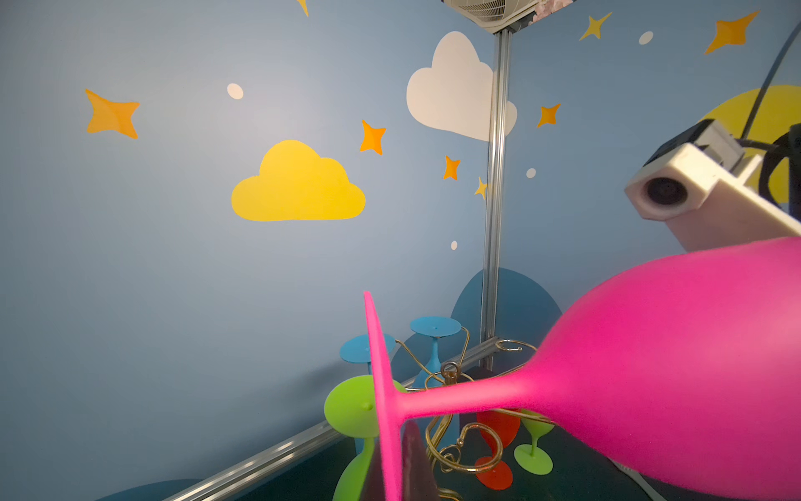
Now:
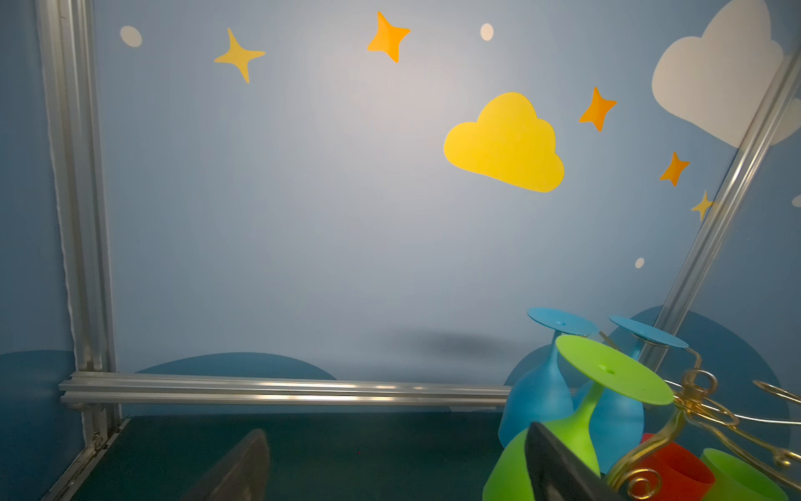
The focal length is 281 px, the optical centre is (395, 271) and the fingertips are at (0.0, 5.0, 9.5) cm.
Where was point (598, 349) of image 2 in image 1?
[365, 384]
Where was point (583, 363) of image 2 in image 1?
[342, 411]
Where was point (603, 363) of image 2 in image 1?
[366, 400]
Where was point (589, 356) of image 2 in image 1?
[351, 400]
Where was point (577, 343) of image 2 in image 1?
[342, 393]
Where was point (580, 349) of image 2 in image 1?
[341, 399]
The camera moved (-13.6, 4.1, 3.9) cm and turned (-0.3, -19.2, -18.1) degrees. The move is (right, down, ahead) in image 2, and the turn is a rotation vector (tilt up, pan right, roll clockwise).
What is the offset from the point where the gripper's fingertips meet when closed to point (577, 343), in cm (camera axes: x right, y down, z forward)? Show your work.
Match in image 1: (342, 393)
Lens distortion: small
Corrected for the turn = (342, 393) rotated by (0.3, 19.2, 18.1) degrees = (401, 381)
Shift in x = 401 - 577 = -176 px
Pixels from centre = 401 - 395 = 6 px
Depth = (focal length · move right - pixels from centre · move ahead) / shift = (281 · (-13.6) - 6 · 3.9) / (-176) = (-3821.6 - 23.4) / (-176) = -3845 / (-176) = 21.8 cm
Right of the camera ≈ 14.1 cm
Down from the camera ≈ 5.2 cm
Offset = (right, down, depth) - fingertips = (14.1, 5.2, 21.8) - (0.0, 5.0, 9.5) = (14.1, 0.2, 12.3) cm
Would closing now pinch that exact spot? no
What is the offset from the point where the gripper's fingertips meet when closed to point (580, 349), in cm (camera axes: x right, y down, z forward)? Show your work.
Match in image 1: (341, 399)
Lens distortion: small
Corrected for the turn = (341, 399) rotated by (0.3, 19.2, 18.1) degrees = (399, 386)
Shift in x = 399 - 580 = -181 px
Pixels from centre = 399 - 395 = 4 px
Depth = (focal length · move right - pixels from centre · move ahead) / shift = (281 · (-13.6) - 4 · 3.9) / (-181) = (-3821.6 - 15.6) / (-181) = -3837.2 / (-181) = 21.2 cm
Right of the camera ≈ 14.0 cm
Down from the camera ≈ 5.4 cm
Offset = (right, down, depth) - fingertips = (14.0, 5.4, 21.2) - (0.0, 5.0, 9.5) = (14.0, 0.4, 11.7) cm
Would closing now pinch that exact spot? no
